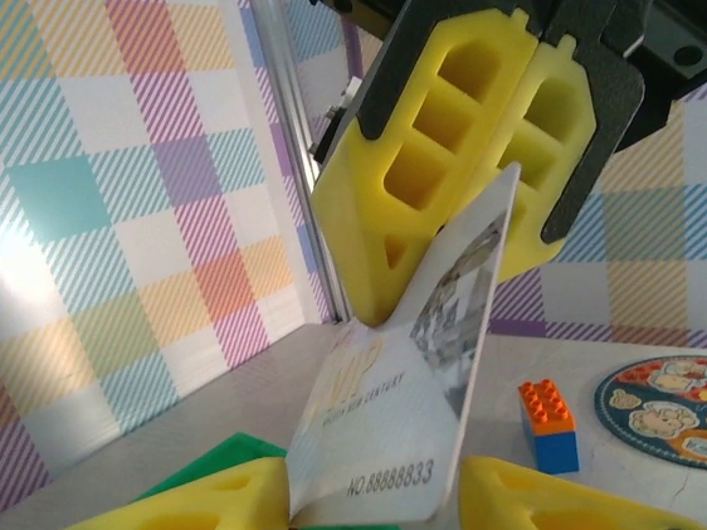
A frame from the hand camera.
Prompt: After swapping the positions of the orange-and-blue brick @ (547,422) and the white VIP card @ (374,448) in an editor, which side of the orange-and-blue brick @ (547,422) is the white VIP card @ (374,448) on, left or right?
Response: right

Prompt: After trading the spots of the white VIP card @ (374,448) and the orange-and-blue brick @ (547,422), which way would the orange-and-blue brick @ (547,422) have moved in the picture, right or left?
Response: left

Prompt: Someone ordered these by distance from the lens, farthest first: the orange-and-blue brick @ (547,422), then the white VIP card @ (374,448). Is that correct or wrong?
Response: correct

